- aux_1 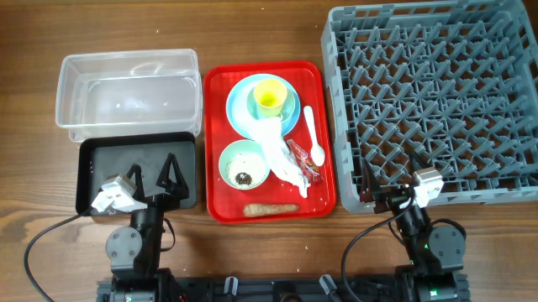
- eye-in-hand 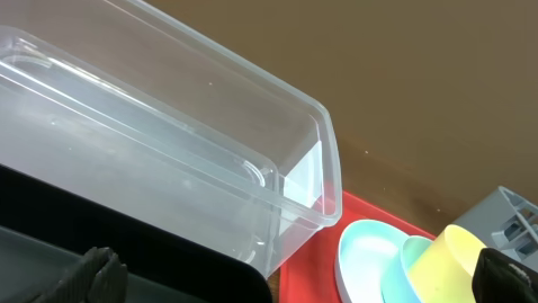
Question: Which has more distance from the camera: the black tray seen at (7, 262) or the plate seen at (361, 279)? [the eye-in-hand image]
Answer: the plate

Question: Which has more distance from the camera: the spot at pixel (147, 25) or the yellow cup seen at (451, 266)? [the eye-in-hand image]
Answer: the spot at pixel (147, 25)

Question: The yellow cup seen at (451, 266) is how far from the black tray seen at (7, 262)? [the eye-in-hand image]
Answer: approximately 0.32 m

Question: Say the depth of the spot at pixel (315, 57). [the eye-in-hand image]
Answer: approximately 0.58 m

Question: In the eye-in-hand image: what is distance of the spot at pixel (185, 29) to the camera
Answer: approximately 0.36 m

